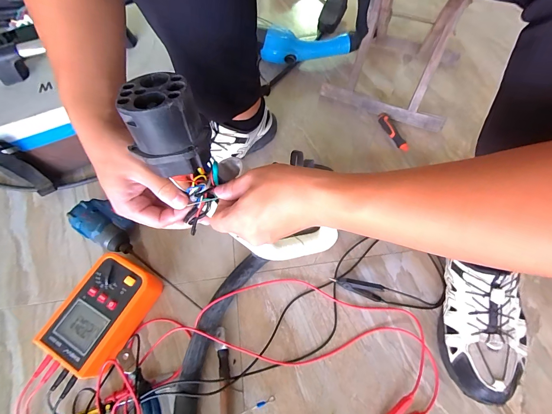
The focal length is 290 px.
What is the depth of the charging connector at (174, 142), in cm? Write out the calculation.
Edges: (132, 79), (206, 216)
Real size across the view ≈ 16.2 cm
Size in the image = √((206 − 132)² + (216 − 79)²) = 156 px
Distance = focal length × real size ÷ size in the image = 290 × 16.2 ÷ 156 = 30.1 cm
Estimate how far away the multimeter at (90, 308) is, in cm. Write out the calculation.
Edges: (140, 266), (60, 364)
Real size across the view ≈ 20.1 cm
Size in the image = √((140 − 60)² + (364 − 266)²) = 127 px
Distance = focal length × real size ÷ size in the image = 290 × 20.1 ÷ 127 = 45.9 cm
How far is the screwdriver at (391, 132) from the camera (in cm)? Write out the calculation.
Edges: (380, 114), (405, 150)
Real size across the view ≈ 9.2 cm
Size in the image = √((405 − 380)² + (150 − 114)²) = 44 px
Distance = focal length × real size ÷ size in the image = 290 × 9.2 ÷ 44 = 60.6 cm
